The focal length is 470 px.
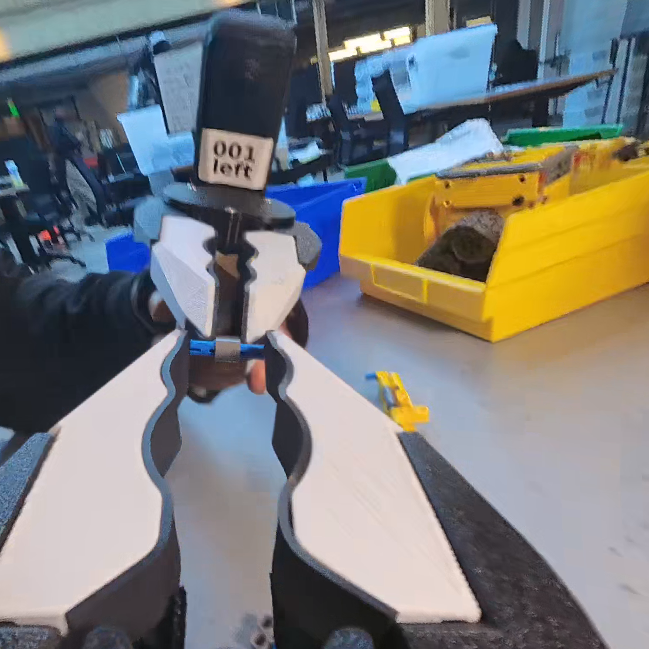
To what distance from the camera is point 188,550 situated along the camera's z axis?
0.762ft

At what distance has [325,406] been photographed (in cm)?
10.2

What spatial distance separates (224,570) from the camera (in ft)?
0.72

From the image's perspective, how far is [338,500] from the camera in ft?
0.26

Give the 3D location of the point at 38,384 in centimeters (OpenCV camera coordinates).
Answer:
(-23.2, 4.9, 34.1)

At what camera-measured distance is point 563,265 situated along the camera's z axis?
420mm

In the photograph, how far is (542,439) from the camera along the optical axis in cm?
29.9

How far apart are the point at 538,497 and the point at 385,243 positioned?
0.36 meters

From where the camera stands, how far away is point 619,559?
21.9cm

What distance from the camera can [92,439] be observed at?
0.08 m

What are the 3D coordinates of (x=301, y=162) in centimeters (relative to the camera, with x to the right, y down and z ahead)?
(-14.1, -72.7, 232.2)

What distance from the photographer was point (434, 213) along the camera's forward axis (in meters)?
0.52

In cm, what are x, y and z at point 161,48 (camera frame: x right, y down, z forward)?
(-77.4, -124.8, 223.5)
